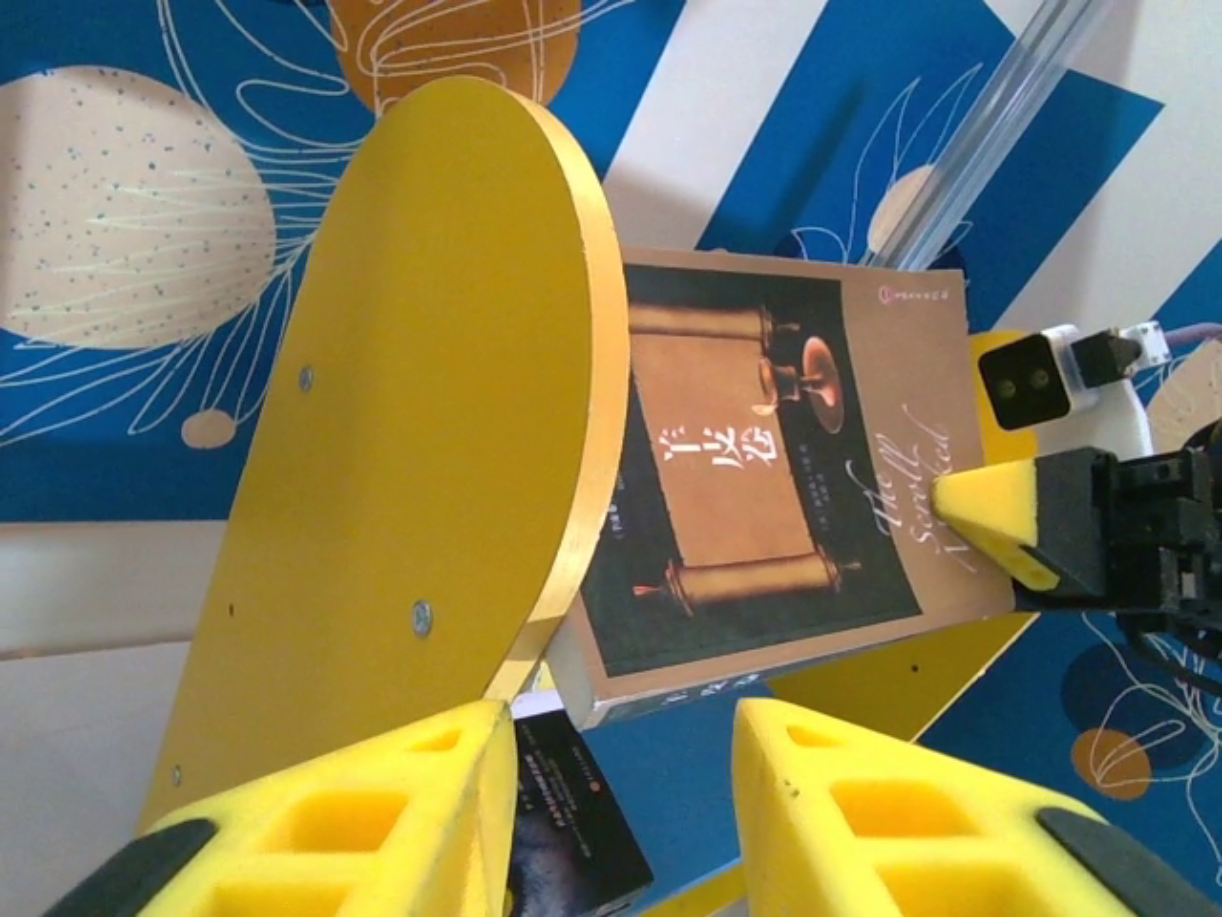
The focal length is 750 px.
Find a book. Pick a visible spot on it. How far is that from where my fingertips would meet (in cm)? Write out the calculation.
Where the fingertips would meet: pixel (624, 737), depth ≈ 9.4 cm
Book: pixel (774, 539), depth ≈ 25.1 cm
Ahead = object depth − fingertip depth = 25.1 − 9.4 = 15.7 cm
Right of the fingertips ≈ 5.3 cm
Down from the fingertips ≈ -0.7 cm
Distance = √(ahead² + right² + down²) = √(15.7² + 5.3² + (-0.7)²) = 16.6 cm
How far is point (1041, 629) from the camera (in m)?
0.716
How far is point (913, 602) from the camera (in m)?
0.275
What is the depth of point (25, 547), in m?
0.521
